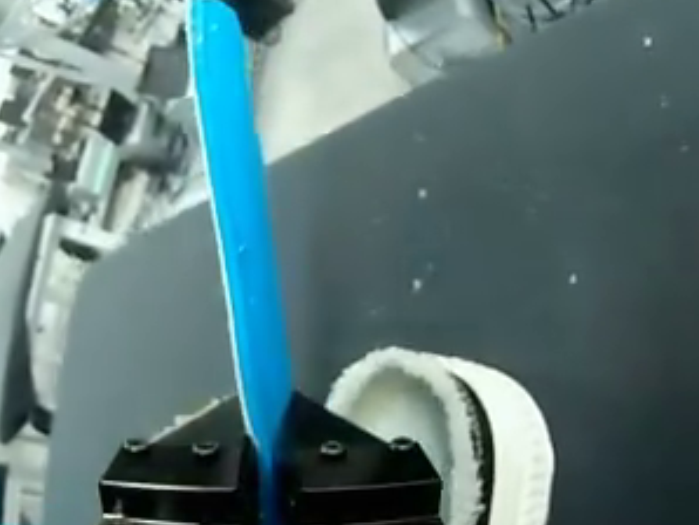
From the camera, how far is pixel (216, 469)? Around 8 cm.
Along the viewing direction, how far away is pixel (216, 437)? Around 9 cm.
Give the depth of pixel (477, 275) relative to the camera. Around 20 cm.
